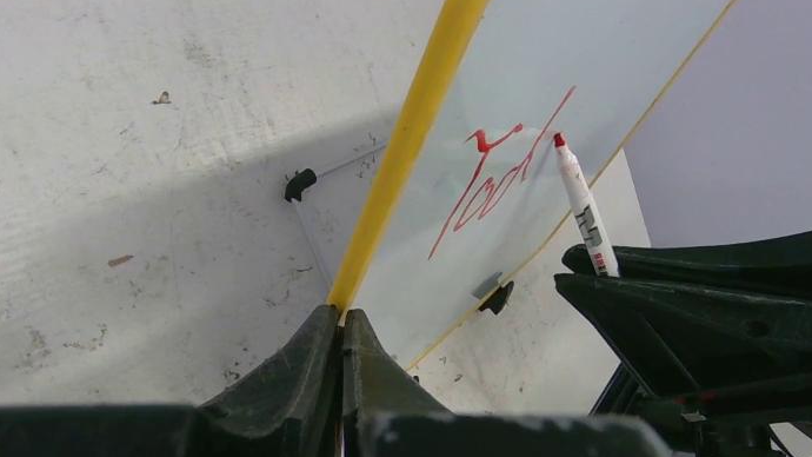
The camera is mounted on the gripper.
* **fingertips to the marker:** 4.8 inches.
